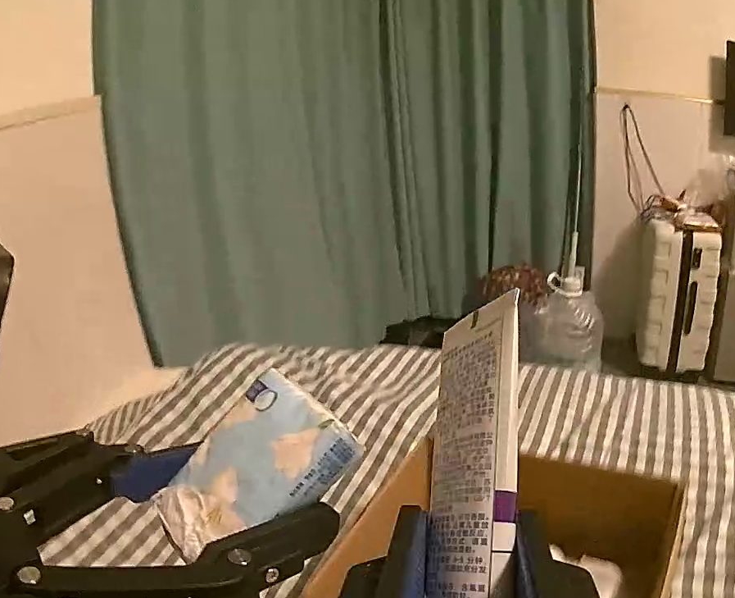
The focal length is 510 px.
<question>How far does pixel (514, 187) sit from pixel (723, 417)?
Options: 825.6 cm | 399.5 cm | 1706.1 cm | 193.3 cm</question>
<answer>193.3 cm</answer>
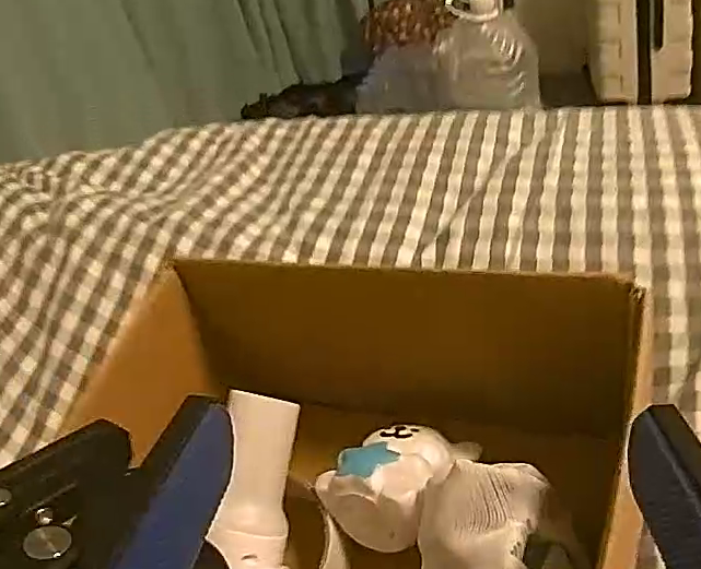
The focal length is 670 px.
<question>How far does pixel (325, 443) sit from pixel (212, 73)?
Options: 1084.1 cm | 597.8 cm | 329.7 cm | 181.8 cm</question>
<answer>181.8 cm</answer>
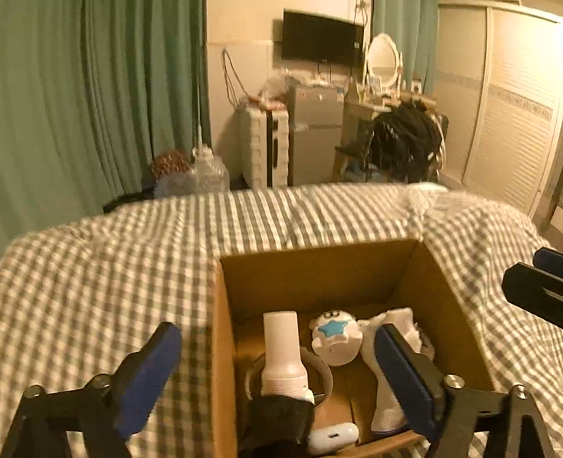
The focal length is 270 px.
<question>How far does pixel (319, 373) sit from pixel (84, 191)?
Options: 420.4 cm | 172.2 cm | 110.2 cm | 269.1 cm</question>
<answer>172.2 cm</answer>
